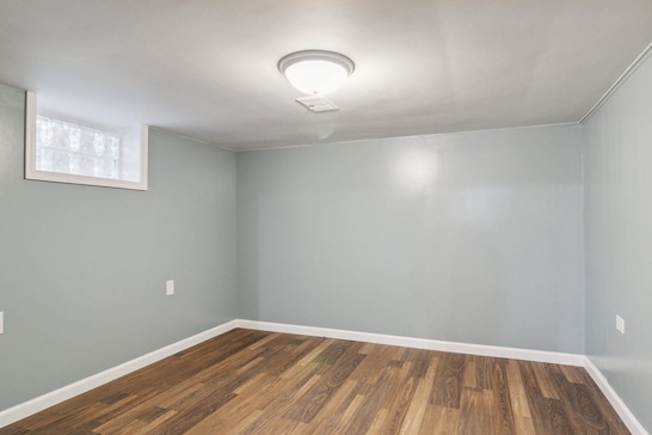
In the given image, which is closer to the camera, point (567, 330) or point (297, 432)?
point (297, 432)

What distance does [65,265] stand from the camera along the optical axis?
105 inches

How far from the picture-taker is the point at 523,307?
3.63 meters

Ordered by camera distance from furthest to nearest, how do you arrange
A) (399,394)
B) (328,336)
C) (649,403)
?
1. (328,336)
2. (399,394)
3. (649,403)

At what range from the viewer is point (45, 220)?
100 inches

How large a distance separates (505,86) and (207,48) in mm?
1811

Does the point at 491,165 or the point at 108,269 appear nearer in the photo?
the point at 108,269

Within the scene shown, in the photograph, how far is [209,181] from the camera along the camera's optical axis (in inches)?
164

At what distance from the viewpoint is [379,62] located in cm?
211

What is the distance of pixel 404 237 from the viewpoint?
3.98m

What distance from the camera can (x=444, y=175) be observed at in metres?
3.86

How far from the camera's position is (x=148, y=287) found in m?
3.39

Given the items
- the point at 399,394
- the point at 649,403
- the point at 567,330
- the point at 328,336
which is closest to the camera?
the point at 649,403

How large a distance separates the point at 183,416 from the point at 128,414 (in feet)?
1.20

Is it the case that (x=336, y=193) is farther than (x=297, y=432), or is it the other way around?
(x=336, y=193)

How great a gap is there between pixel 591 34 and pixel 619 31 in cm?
11

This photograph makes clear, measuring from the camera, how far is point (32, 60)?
6.39ft

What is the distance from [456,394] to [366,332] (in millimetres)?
1353

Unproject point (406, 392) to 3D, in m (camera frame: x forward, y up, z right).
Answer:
(2.88, -1.27, 0.58)

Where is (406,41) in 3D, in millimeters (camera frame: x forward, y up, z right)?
(1864, 825, 375)

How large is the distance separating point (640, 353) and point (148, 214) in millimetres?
3561

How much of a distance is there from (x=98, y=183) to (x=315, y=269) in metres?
2.30

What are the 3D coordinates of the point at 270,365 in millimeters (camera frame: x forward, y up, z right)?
(3379, -1279, -486)
